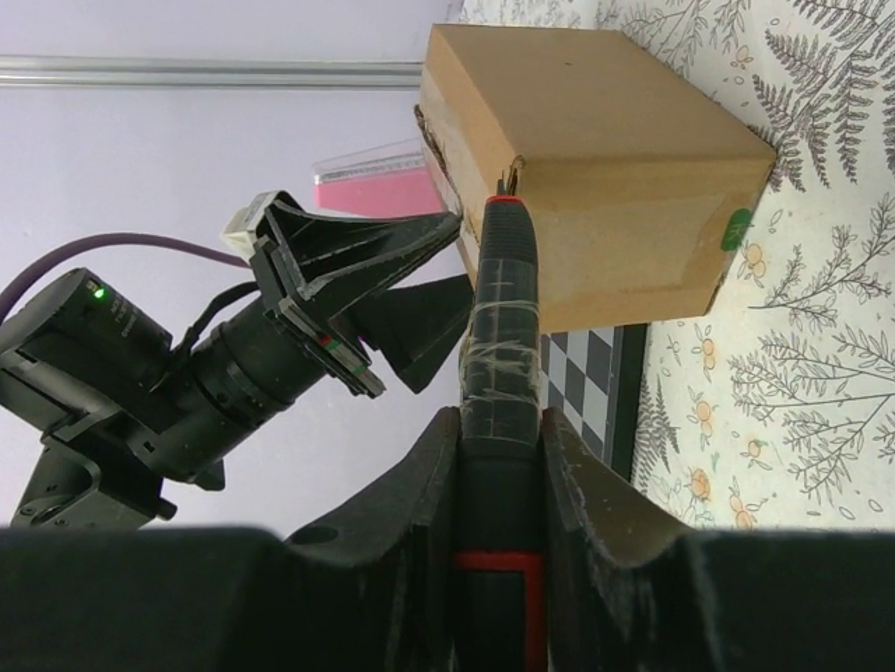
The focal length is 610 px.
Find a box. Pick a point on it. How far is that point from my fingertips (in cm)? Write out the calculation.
Where the fingertips would meet: at (501, 417), depth: about 14.9 cm
Box: at (554, 108), depth: about 26.2 cm
Ahead = object depth - fingertip depth = 26.2 - 14.9 = 11.3 cm
Right of the fingertips: about 2.2 cm
Down from the fingertips: about -12.0 cm
Distance = sqrt(ahead^2 + right^2 + down^2) = sqrt(11.3^2 + 2.2^2 + (-12.0)^2) = 16.6 cm
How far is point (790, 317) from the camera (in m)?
0.261
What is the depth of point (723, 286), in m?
0.305
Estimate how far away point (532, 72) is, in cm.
29.3
